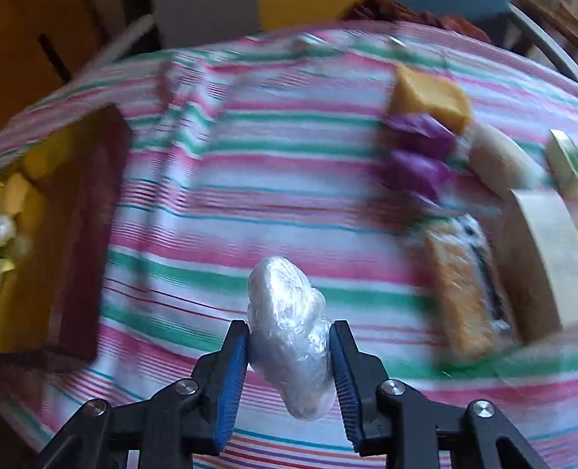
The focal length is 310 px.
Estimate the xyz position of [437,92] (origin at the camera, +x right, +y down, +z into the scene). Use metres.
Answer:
(0.137, -0.133, 0.239)

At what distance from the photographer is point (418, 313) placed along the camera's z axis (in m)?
0.183

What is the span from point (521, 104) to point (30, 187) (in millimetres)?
694

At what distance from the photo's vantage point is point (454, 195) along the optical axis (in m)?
0.230

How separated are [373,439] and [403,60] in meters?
0.406

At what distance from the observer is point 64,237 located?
265mm

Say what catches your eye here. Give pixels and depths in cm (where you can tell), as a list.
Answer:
- small green-and-cream box [570,165]
- yellow block [433,98]: 23.5 cm
- tan carton [550,267]: 13.4 cm
- striped tablecloth [255,178]: 25.8 cm
- gold tin [60,242]
- pale roll [498,155]: 20.2 cm

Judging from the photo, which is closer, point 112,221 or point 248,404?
point 248,404

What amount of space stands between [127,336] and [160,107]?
29.0 centimetres

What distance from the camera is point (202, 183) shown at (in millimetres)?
261

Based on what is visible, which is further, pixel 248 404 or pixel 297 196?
pixel 297 196

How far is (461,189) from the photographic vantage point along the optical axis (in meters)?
0.233

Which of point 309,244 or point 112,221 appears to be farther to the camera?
point 112,221

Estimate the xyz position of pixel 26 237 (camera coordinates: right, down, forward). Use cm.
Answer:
(-33.0, 0.0, 28.1)

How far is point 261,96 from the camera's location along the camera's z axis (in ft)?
1.059

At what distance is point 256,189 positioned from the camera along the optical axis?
252mm

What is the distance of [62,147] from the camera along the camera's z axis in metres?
0.318

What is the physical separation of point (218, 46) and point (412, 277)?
1.608ft
